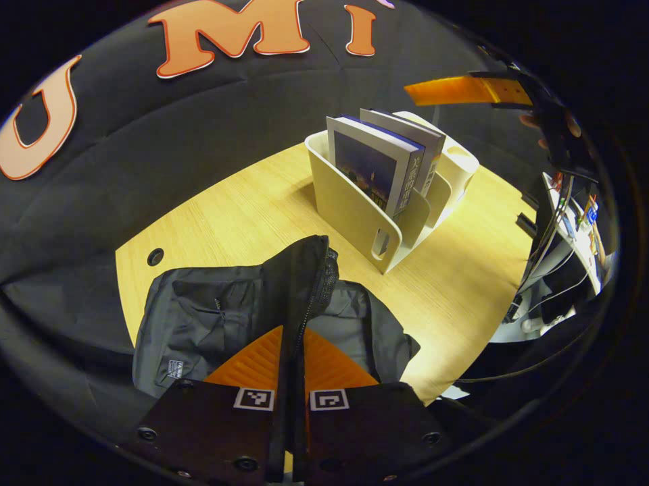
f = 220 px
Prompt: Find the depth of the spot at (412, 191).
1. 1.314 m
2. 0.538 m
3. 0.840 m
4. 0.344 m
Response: 4. 0.344 m

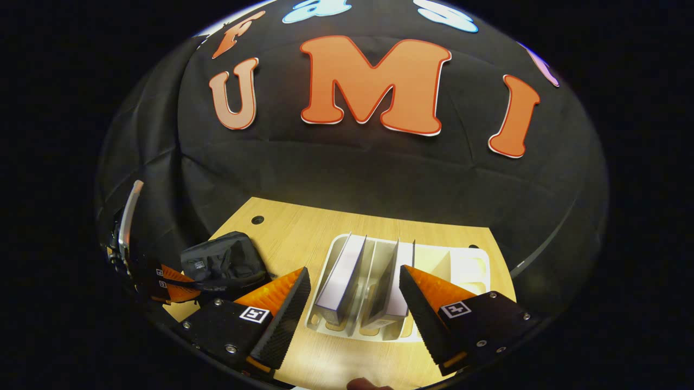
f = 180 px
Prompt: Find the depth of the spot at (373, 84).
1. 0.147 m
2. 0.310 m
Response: 2. 0.310 m

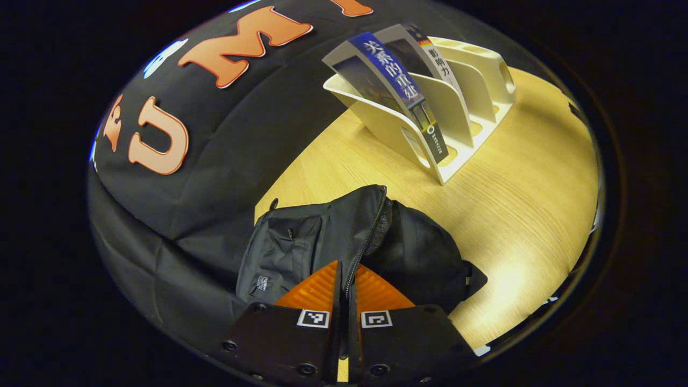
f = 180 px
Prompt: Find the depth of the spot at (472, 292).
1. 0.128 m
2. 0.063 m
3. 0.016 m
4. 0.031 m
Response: 1. 0.128 m

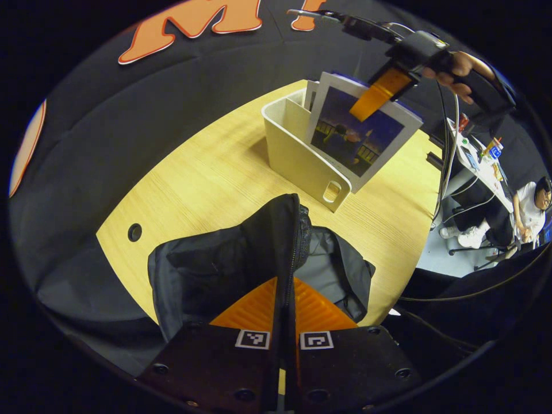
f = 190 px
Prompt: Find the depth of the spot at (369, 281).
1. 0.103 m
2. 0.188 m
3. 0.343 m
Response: 3. 0.343 m

